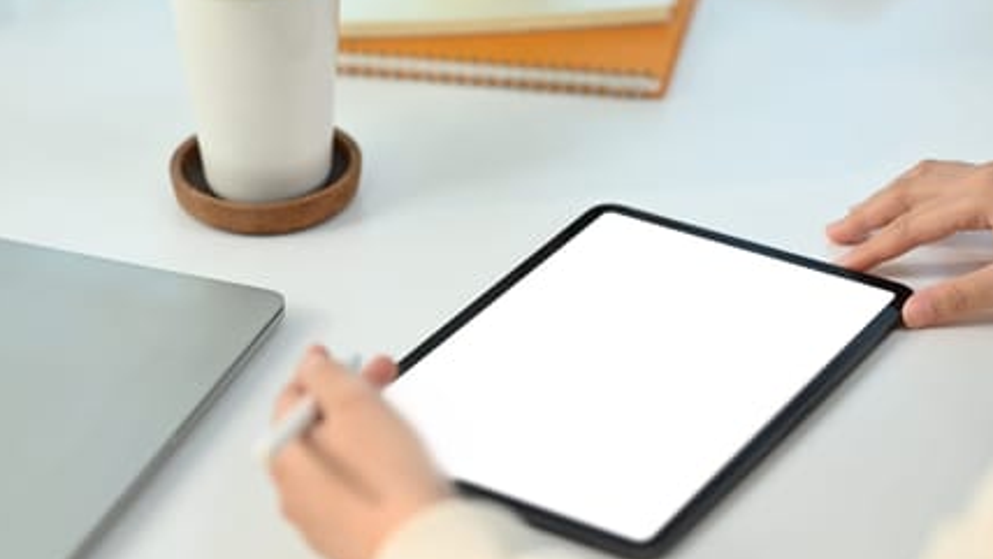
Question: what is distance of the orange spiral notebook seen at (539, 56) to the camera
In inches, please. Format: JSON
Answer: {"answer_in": 60}

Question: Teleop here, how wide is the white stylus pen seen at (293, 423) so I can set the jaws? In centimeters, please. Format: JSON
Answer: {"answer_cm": 1}

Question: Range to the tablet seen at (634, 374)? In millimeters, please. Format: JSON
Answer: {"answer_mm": 1265}

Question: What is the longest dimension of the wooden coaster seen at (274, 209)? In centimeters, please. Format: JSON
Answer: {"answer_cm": 9}

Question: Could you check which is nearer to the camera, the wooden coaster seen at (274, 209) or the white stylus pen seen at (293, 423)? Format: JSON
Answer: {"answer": "white stylus pen"}

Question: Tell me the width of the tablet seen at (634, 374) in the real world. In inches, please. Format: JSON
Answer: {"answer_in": 6}

